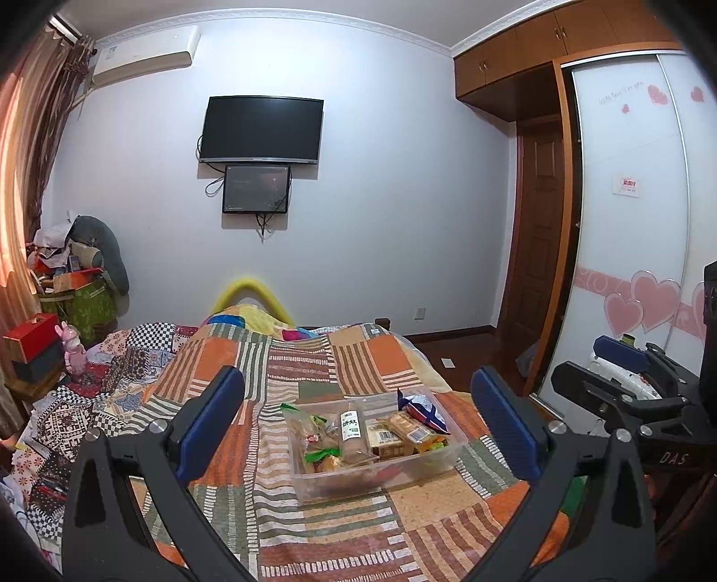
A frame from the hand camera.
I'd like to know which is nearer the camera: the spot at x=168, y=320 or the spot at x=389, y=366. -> the spot at x=389, y=366
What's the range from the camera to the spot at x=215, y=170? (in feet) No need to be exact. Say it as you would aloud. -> four feet
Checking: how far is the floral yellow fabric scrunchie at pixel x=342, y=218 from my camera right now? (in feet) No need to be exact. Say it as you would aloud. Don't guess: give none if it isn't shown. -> none
